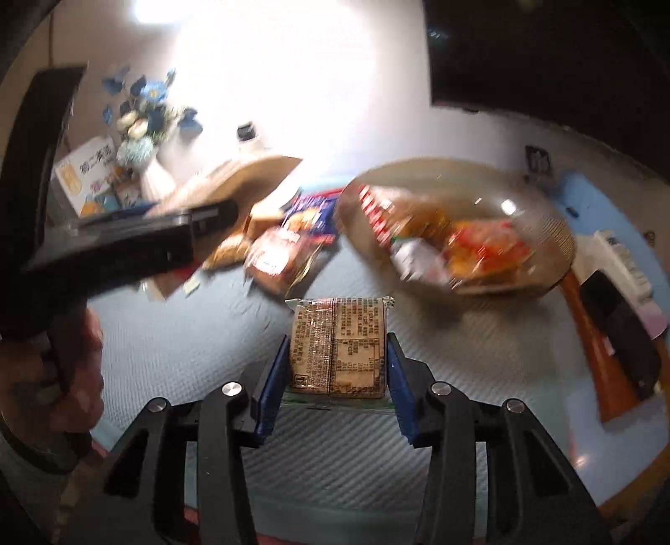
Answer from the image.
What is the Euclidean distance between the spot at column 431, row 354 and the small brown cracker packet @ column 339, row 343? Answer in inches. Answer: Roughly 5.1in
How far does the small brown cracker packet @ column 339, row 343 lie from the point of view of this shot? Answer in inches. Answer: Roughly 4.5in
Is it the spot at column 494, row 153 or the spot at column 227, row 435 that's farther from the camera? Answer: The spot at column 494, row 153
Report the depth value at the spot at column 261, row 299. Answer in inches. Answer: Roughly 11.3in
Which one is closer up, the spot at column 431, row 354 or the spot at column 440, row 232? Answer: The spot at column 431, row 354
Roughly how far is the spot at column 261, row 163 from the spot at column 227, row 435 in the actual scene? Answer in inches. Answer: Roughly 6.6in
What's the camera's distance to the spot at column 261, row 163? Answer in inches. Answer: Roughly 6.6in
